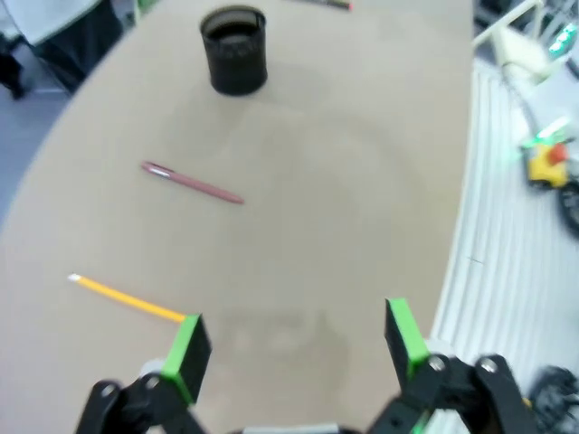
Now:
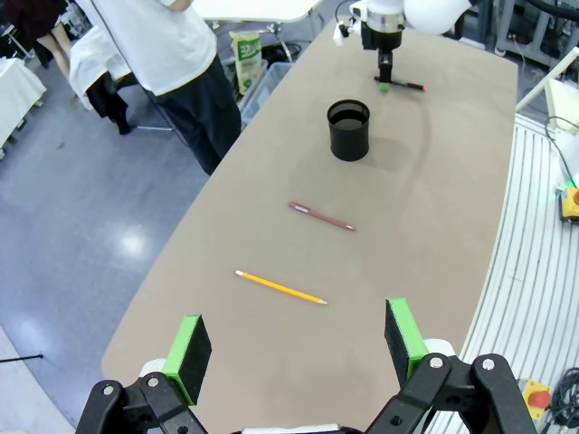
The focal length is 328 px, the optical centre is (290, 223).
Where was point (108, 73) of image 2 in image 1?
[0, 34]
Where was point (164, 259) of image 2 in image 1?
out of view
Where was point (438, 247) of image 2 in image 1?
[376, 225]
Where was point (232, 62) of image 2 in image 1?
[133, 10]
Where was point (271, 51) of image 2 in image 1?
out of view
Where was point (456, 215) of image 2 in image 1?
[401, 176]
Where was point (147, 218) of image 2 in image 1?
hidden
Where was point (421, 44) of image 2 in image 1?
out of view
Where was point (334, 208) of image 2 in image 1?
[211, 168]
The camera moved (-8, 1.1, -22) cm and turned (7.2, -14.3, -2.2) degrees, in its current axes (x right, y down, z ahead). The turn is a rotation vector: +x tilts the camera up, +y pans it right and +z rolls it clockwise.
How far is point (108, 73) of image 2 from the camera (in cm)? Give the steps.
Match in image 1: (0, 34)
Lens distortion: too large to triangulate
Depth by eye ≈ 184.0 cm
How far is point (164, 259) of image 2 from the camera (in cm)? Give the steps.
Match in image 1: out of view, so can't triangulate
Depth by eye ≈ 65.2 cm
